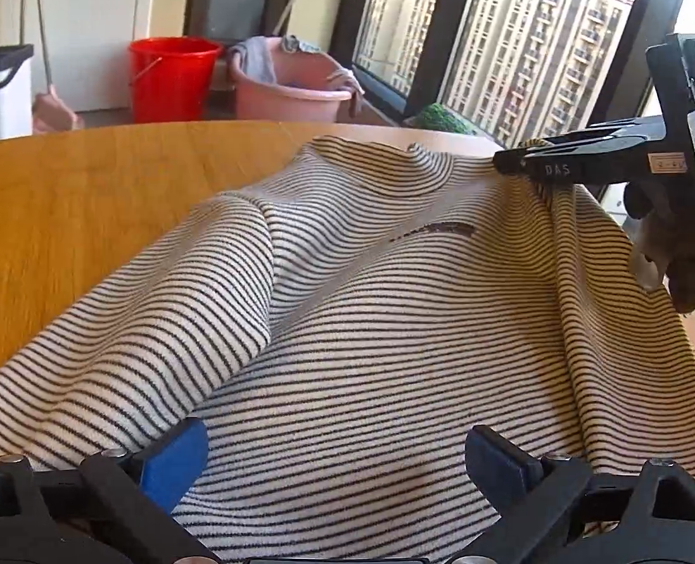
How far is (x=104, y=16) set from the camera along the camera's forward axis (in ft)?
4.672

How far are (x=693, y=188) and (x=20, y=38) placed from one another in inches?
69.90

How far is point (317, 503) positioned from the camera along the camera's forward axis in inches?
5.20

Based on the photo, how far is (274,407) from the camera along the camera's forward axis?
152 mm

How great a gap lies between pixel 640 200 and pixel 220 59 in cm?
170.8

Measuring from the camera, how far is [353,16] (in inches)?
71.02

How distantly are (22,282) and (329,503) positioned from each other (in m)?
0.184

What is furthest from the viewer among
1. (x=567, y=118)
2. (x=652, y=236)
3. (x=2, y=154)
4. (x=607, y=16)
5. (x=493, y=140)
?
(x=493, y=140)

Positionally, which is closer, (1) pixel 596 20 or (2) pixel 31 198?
(2) pixel 31 198

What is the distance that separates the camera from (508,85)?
117.1 cm

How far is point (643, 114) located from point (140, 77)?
1.515m

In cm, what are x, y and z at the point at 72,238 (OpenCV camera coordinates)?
(-15.4, -2.7, 23.3)

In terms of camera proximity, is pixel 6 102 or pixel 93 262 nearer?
pixel 93 262

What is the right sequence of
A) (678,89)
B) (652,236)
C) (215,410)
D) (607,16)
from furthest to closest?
(607,16), (652,236), (678,89), (215,410)

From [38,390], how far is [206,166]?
237mm

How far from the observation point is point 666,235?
0.799 feet

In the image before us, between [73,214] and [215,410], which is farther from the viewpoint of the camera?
[73,214]

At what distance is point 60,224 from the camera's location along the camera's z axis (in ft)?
0.789

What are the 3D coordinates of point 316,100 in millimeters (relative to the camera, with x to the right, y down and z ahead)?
(-93, -569, 1399)

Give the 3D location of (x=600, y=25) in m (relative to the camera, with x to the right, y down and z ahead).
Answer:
(0.580, -0.597, 0.851)

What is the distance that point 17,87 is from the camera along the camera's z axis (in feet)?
3.498

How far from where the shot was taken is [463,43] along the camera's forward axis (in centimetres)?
130.9

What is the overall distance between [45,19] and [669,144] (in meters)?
1.933
